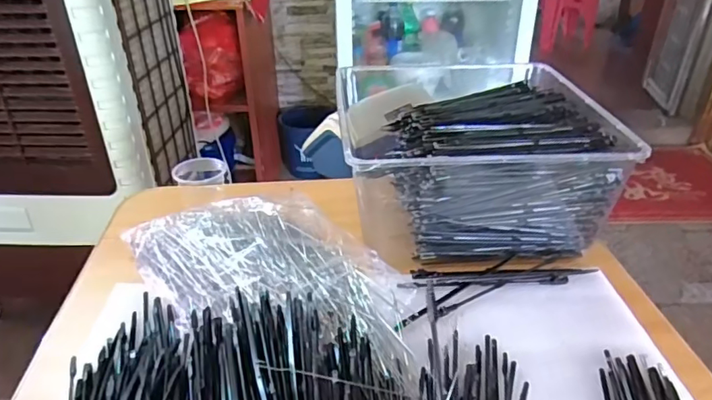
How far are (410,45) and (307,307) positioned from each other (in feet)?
5.223

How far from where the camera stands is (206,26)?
159.7cm

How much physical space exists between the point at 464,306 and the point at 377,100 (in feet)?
1.731

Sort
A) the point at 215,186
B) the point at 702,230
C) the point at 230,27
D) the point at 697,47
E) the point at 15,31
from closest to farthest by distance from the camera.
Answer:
the point at 215,186 < the point at 15,31 < the point at 230,27 < the point at 702,230 < the point at 697,47

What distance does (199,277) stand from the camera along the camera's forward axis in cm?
51.7

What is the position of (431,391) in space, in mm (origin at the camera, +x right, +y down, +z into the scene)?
(59, 151, 413)

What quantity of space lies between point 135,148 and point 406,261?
0.806 m

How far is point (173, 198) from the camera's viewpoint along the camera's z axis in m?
0.671

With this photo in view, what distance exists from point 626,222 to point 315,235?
5.793ft

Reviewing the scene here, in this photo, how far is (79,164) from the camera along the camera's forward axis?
1140mm

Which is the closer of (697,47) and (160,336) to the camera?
(160,336)

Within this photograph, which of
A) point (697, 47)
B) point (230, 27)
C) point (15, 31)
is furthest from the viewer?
point (697, 47)

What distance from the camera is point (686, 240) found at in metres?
1.827

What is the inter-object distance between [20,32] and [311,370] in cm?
96.8

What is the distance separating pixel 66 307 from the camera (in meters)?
0.523

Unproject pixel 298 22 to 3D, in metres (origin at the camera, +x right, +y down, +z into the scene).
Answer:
(-0.230, -0.710, 2.103)

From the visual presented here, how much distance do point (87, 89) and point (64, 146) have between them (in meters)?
0.154

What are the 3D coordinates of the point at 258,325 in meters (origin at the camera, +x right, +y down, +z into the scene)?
(-0.079, 0.102, 0.429)

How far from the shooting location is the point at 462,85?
1871mm

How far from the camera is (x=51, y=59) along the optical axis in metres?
1.032

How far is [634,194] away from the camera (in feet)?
6.850

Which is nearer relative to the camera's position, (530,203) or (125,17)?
(530,203)
